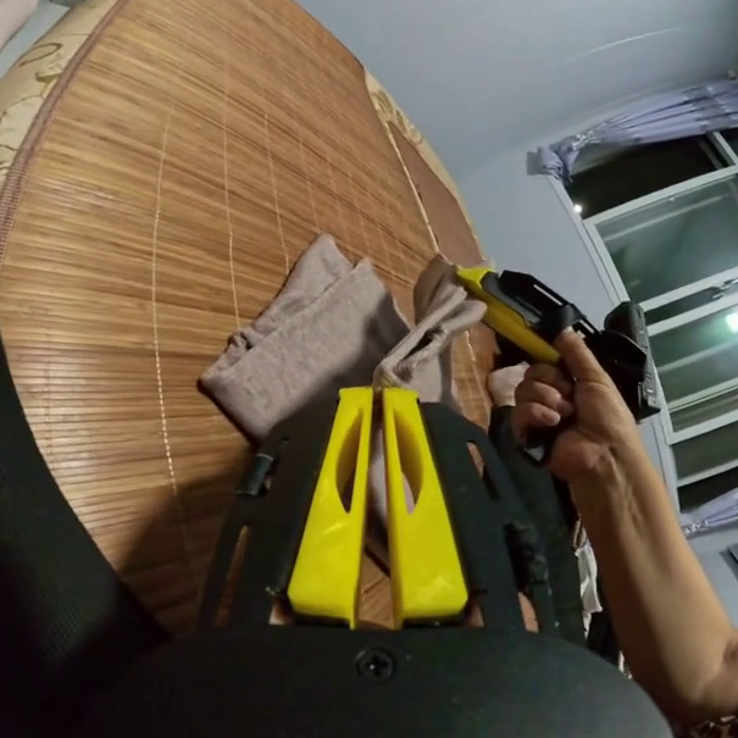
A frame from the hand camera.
which one is more distant the spot at pixel [647, 245] or the spot at pixel [538, 177]
The spot at pixel [538, 177], by depth.
What distance separates the spot at pixel [538, 177] from the spot at pixel [109, 276]?
Just about 3.17 metres.
Please give distance of the spot at pixel [647, 245] from the spot at pixel [514, 242].
Straight line: 1.11 metres.
The spot at pixel [600, 151]: less than 5 metres from camera? Reply YES or NO.
YES.
Measure the spot at pixel [117, 398] to the spot at pixel [600, 151], straight line.
Just about 3.45 metres.
I want to know how far the spot at pixel [109, 276] is from the camera.
Looks like 0.22 metres.
Check whether the distance from the camera to the spot at pixel [268, 99] exceeds 1 metre. Reply YES or NO.
NO.
checking depth order, the spot at pixel [514, 242] or the spot at pixel [117, 398] nearer the camera?
The spot at pixel [117, 398] is nearer.
